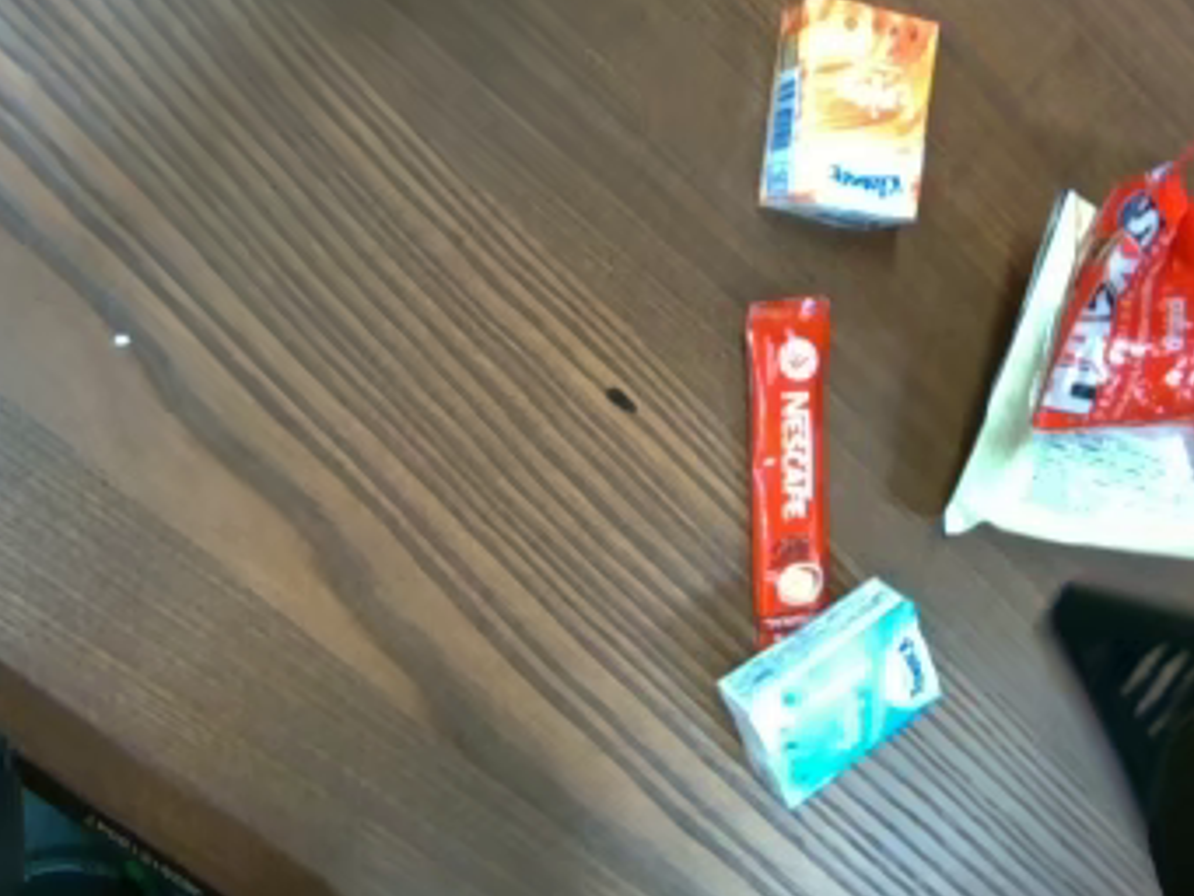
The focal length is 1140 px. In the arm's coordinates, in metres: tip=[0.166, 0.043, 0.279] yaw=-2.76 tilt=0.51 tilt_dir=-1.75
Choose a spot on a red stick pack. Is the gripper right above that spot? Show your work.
Red stick pack: pixel (793, 456)
Spot straight below the gripper: (330, 448)
Error right in the image ≈ 0.164 m
Error up in the image ≈ -0.005 m
Image right, in the arm's axes = (cos(yaw), sin(yaw)) = (cos(-2.76), sin(-2.76)) = (-0.928, -0.372)
Image up, in the arm's axes = (-sin(yaw), cos(yaw)) = (0.372, -0.928)
Move = error right * image right + error up * image up = 0.164 * (-0.928, -0.372) + (-0.005) * (0.372, -0.928) = (-0.154, -0.056) m
New position = tip + move = (0.166, 0.043) + (-0.154, -0.056) = (0.012, -0.013) m
Distance to move = sqrt((-0.154)^2 + (-0.056)^2) = 0.164 m
Lined up (within 0.02 m)? 0.164 >= 0.02, so no
